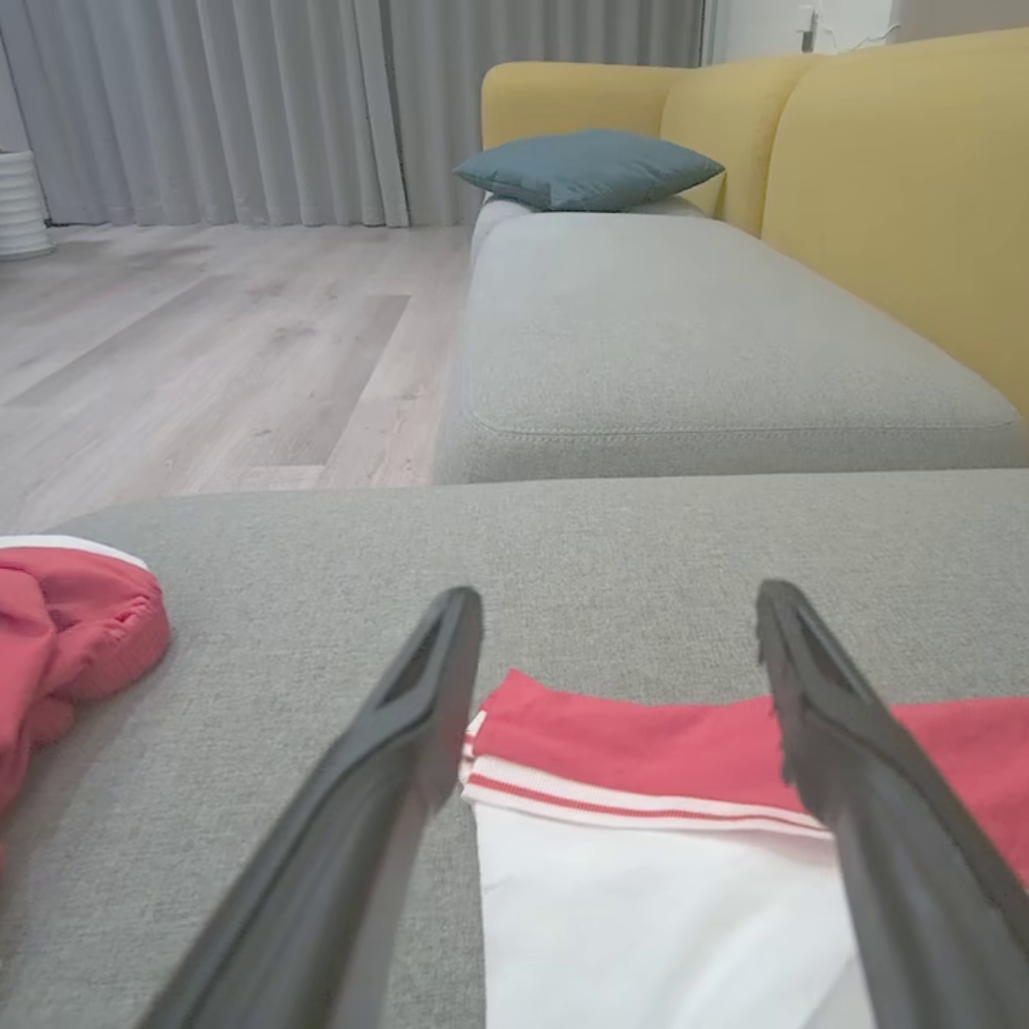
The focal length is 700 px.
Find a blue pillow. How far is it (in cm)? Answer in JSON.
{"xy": [599, 169], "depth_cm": 153.3}
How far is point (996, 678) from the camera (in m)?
0.272
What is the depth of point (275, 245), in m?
2.886
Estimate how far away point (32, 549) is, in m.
0.276
